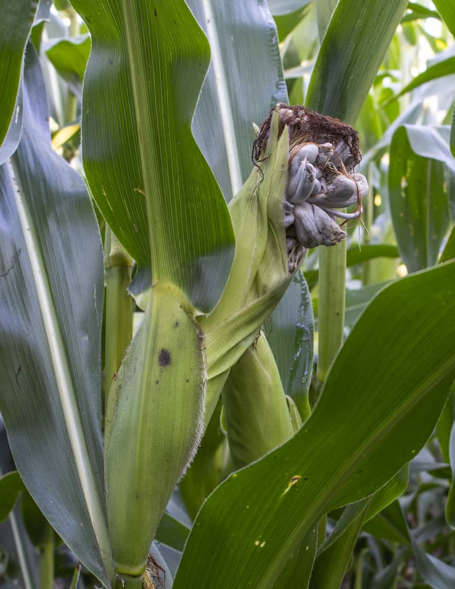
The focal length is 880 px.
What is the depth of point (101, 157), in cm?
63.9
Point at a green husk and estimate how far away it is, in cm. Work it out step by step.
Location: (255, 406)
Edge pixels: (252, 461), (261, 331)
Size in pixels = sqrt((261 - 252)^2 + (461 - 331)^2) = 130 px
Actual size ≈ 9.6 cm
Distance from the camera = focal length * actual size / size in pixels = 880 * 9.6 / 130 = 65.0 cm
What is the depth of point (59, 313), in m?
0.760
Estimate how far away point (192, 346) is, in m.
0.594
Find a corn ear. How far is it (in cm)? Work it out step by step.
Location: (252, 264)
Edge pixels: (207, 422), (278, 116)
Size in pixels = sqrt((278 - 207)^2 + (422 - 116)^2) = 314 px
Actual size ≈ 21.9 cm
Distance from the camera = focal length * actual size / size in pixels = 880 * 21.9 / 314 = 61.4 cm
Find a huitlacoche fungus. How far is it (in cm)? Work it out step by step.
Location: (316, 178)
Edge pixels: (311, 111), (319, 245)
Size in pixels = sqrt((319 - 311)^2 + (245 - 111)^2) = 134 px
Actual size ≈ 9.5 cm
Distance from the camera = focal length * actual size / size in pixels = 880 * 9.5 / 134 = 62.4 cm
